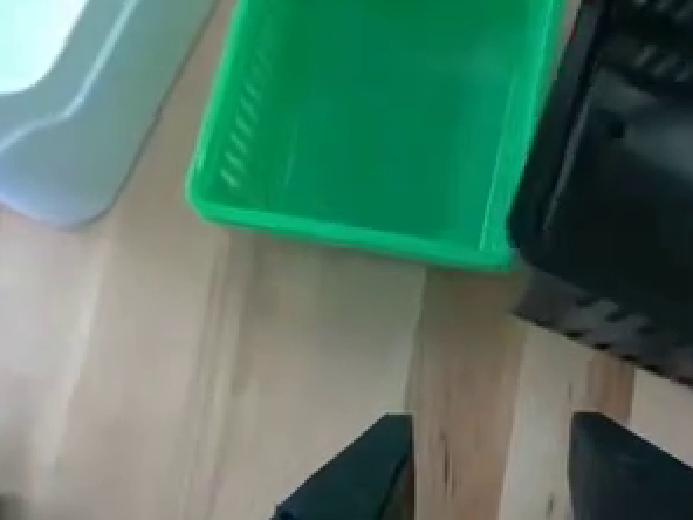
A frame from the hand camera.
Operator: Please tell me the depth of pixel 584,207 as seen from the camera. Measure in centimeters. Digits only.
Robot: 29.9
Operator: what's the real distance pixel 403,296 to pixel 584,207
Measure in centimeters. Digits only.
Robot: 8.1
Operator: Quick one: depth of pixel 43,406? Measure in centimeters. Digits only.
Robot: 32.2
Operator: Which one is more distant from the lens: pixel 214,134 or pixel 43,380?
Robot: pixel 43,380
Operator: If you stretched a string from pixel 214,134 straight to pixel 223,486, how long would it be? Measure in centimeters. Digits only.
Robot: 13.5
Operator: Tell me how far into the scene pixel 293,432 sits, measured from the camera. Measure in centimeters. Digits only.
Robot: 30.1
